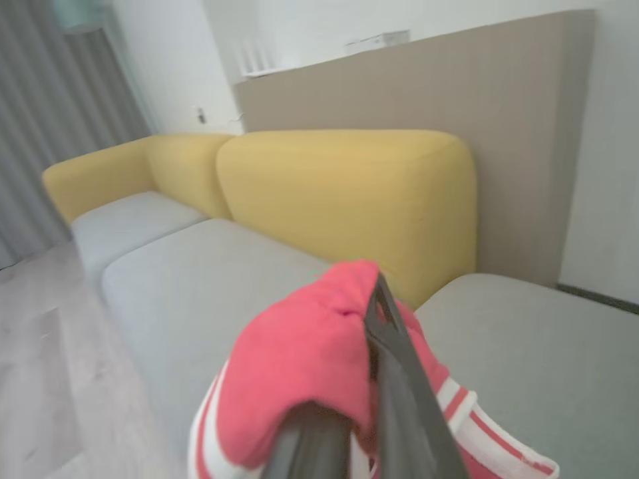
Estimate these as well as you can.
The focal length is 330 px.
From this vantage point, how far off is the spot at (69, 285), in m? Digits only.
2.23

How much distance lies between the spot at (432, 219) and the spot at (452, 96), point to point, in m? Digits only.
0.36

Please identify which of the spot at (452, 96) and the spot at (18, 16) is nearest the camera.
spot at (452, 96)

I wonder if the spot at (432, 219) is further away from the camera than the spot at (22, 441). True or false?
false

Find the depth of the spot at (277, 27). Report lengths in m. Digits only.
1.64

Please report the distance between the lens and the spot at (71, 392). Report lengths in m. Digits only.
1.31

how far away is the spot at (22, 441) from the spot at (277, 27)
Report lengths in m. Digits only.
1.97

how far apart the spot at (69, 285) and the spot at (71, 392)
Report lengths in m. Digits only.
1.16

